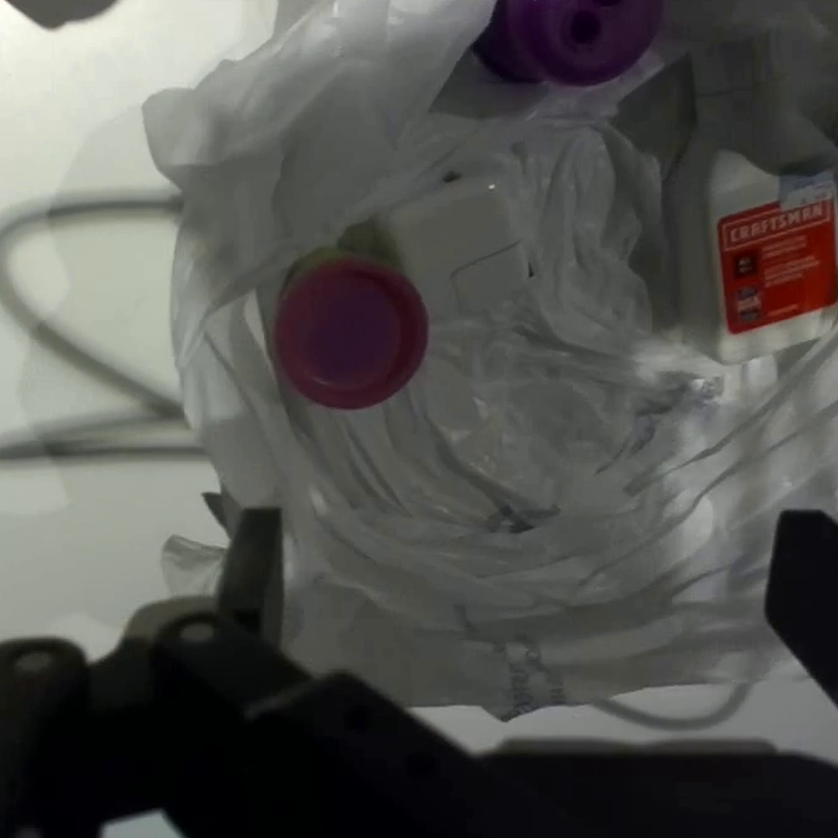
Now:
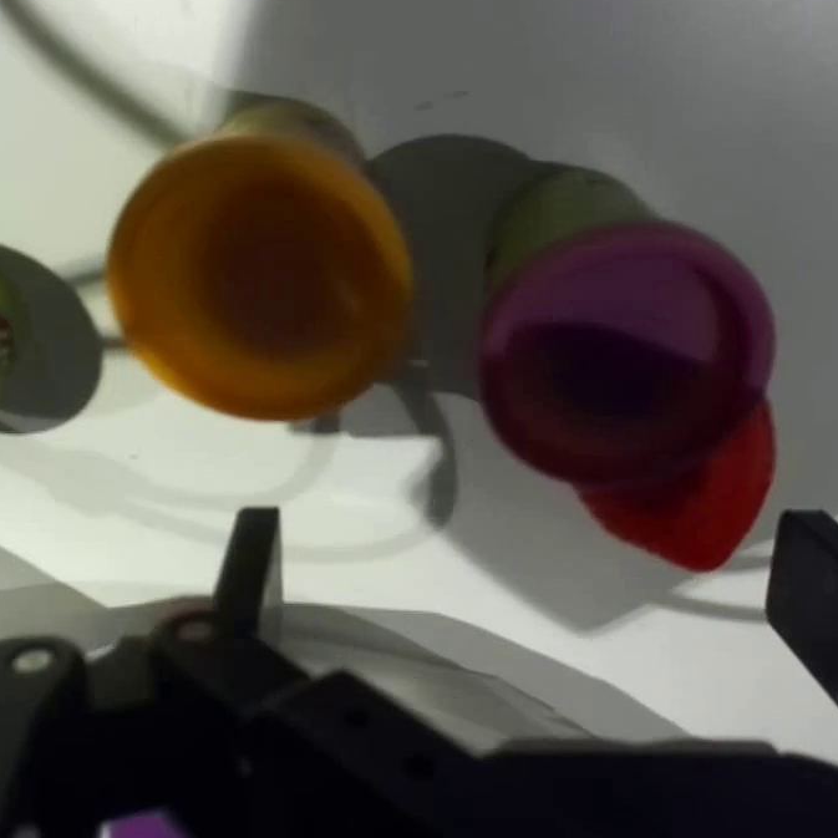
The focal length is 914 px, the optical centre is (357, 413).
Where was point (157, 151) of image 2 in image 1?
out of view
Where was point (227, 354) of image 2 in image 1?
out of view
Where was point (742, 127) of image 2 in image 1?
out of view
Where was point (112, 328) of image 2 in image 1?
out of view
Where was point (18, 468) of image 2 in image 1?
out of view
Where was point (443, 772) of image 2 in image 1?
on the gripper
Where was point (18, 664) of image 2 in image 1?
on the gripper
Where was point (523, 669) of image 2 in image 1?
out of view
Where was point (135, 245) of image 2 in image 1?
out of view
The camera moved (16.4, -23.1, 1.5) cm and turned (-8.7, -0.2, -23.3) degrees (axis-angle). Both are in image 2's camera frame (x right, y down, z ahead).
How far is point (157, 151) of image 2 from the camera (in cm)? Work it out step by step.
Same point in image 1: out of view, so can't triangulate
Depth: about 19.6 cm
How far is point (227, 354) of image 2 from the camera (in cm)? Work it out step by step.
Same point in image 1: out of view, so can't triangulate
Depth: about 16.2 cm
